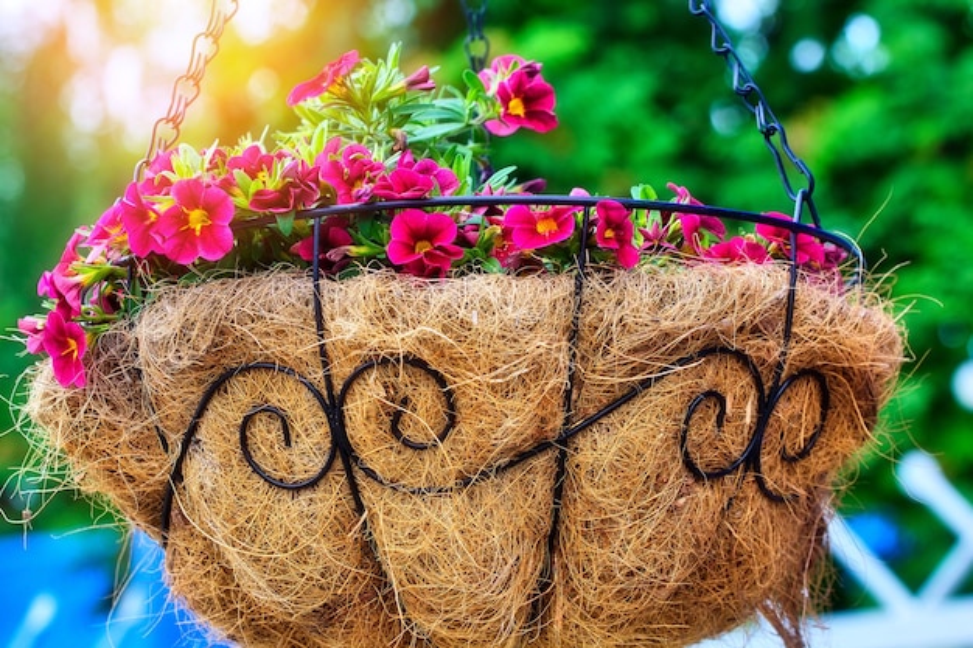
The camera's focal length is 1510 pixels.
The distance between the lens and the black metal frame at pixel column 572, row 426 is 569mm.
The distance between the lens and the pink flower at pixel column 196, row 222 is 573mm.
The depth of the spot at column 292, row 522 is 579mm.
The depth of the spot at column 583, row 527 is 583mm.
